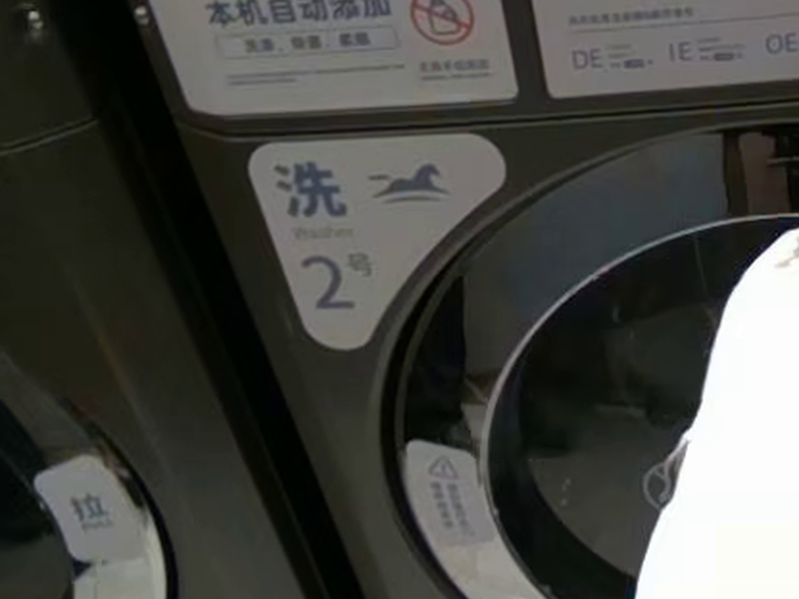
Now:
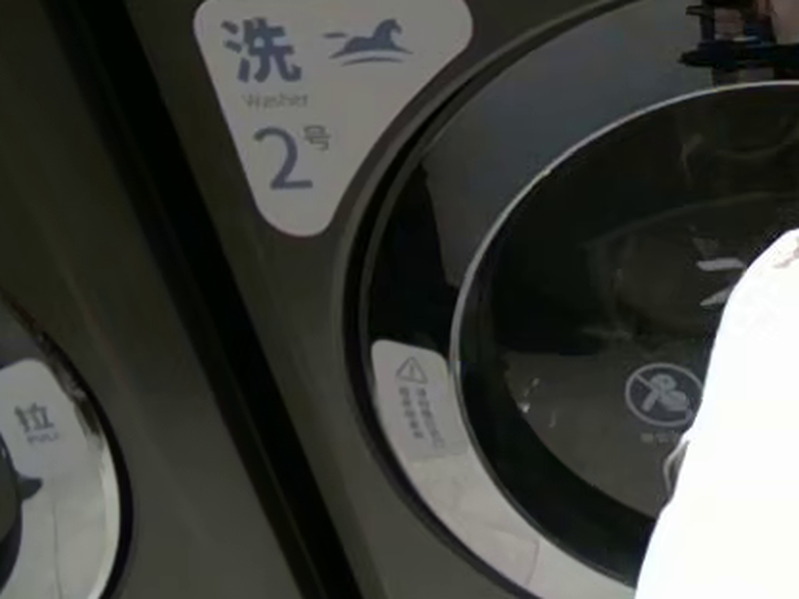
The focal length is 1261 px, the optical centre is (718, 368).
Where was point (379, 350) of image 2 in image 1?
[413, 449]
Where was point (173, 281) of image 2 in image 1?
[220, 382]
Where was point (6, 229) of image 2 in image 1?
[68, 342]
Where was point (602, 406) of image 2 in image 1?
[621, 498]
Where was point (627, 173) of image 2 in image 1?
[646, 293]
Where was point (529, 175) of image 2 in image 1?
[555, 296]
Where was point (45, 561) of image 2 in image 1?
out of view
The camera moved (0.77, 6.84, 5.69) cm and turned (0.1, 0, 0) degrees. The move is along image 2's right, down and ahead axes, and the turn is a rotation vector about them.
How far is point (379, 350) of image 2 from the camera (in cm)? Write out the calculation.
Same point in image 1: (413, 449)
Lens distortion: small
Without the rotation = (413, 449) rotated by (-0.1, 0, 0) degrees = (413, 451)
Disparity in y = 451 - 350 = 101 px
Pixels from centre = 451 - 368 = 83 px
Depth = (focal length * move down - pixels from centre * move ahead) / disparity = (1261 * 6.84 - 83 * 5.69) / 101 = (8625.24 - 472.27) / 101 = 8152.97 / 101 = 80.7 cm
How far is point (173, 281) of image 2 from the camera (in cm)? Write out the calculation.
Same point in image 1: (220, 382)
Lens distortion: small
Without the rotation = (220, 382) rotated by (-0.1, 0, 0) degrees = (220, 384)
Disparity in y = 384 - 281 = 103 px
Pixels from centre = 384 - 368 = 16 px
Depth = (focal length * move down - pixels from centre * move ahead) / disparity = (1261 * 6.84 - 16 * 5.69) / 103 = (8625.24 - 91.04) / 103 = 8534.2 / 103 = 82.9 cm
